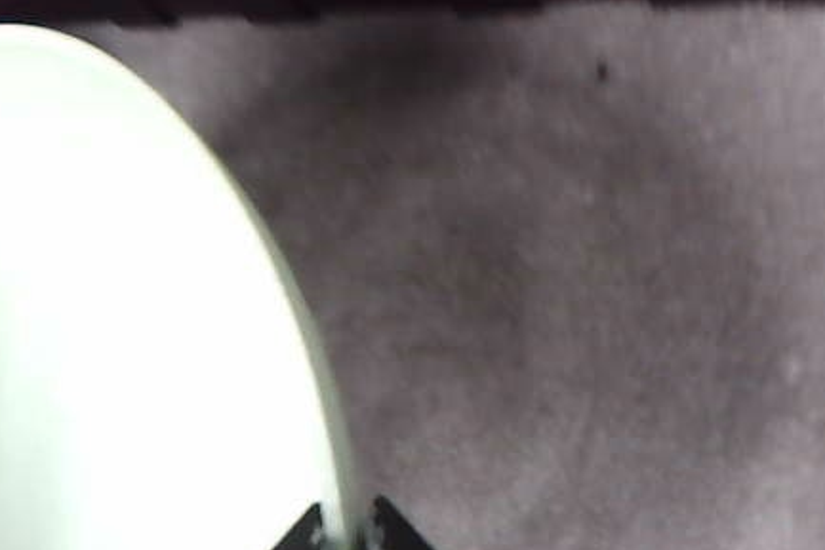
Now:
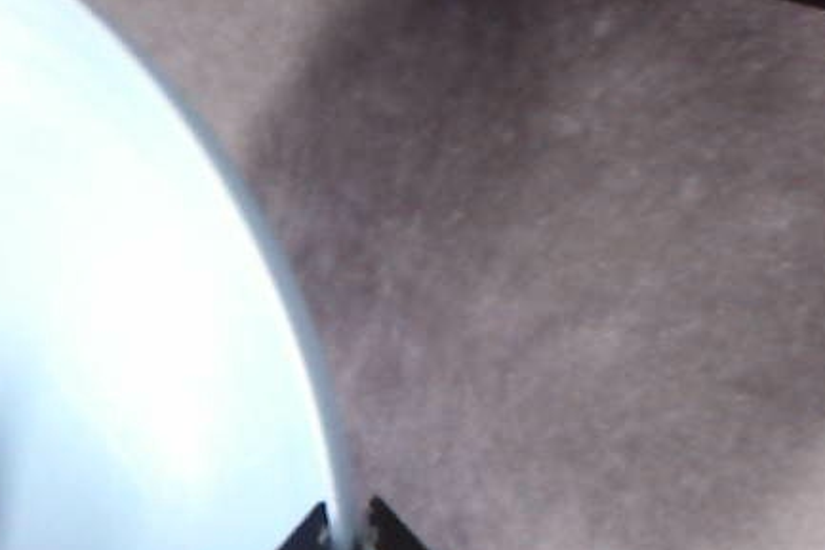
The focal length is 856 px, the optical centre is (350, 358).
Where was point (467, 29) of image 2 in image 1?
hidden
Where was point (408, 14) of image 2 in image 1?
hidden
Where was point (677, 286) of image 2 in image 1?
[359, 277]
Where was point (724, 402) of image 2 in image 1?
[415, 370]
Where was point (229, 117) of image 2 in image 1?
hidden
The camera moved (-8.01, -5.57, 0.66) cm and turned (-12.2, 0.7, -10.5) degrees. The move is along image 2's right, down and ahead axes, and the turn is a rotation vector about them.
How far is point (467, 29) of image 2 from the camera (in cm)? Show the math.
Match in image 1: hidden, so can't triangulate
Estimated depth ≈ 26.4 cm
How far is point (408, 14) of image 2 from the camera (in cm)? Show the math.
Match in image 1: hidden, so can't triangulate
Estimated depth ≈ 27.4 cm
